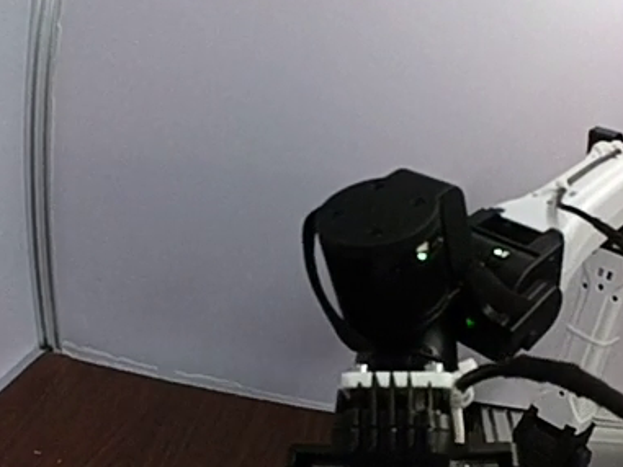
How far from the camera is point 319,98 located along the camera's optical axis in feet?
2.315

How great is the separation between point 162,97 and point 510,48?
47.1 cm

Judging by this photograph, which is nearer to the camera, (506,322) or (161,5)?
(506,322)

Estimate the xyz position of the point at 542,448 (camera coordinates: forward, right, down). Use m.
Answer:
(0.515, 0.241, 0.228)

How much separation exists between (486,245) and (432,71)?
0.413 metres

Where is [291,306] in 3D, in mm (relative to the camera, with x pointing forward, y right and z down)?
(788, -29, 104)

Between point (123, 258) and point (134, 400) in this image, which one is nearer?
point (134, 400)

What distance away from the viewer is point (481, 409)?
2.582ft

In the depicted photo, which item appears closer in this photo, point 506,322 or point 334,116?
point 506,322

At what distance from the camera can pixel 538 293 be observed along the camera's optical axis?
28.8 centimetres

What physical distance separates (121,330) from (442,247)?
73.5cm

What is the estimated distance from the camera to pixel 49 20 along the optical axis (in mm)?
731

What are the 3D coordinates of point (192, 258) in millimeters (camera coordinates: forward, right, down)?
(802, -177, 35)

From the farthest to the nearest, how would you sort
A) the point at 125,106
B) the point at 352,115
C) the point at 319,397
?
the point at 319,397 → the point at 125,106 → the point at 352,115

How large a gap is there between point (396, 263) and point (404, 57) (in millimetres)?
506

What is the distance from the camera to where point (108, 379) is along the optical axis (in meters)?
0.771

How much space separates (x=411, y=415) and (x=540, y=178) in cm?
60.7

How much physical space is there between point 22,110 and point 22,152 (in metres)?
0.064

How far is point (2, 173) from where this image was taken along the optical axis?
0.729 m

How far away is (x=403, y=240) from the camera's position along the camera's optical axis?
8.86 inches

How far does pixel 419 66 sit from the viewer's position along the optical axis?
2.194ft

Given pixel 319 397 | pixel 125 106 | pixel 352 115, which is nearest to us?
pixel 352 115

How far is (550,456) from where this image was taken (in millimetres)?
507
